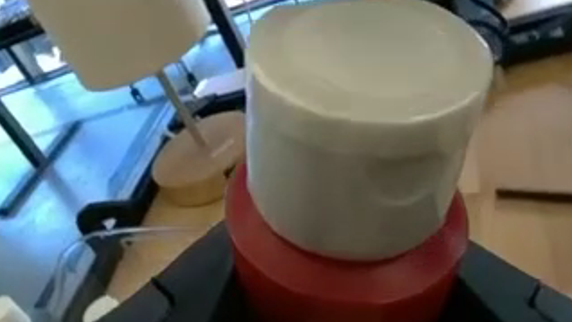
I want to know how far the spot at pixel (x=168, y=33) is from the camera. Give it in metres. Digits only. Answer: 0.56
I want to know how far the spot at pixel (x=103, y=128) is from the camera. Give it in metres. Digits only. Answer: 3.12
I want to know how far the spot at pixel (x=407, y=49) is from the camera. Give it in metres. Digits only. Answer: 0.06
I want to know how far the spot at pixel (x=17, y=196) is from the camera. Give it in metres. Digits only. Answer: 2.84
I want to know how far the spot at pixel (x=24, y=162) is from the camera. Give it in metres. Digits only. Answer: 3.14
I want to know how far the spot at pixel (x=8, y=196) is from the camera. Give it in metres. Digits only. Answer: 2.86
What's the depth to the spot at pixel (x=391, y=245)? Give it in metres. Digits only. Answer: 0.07
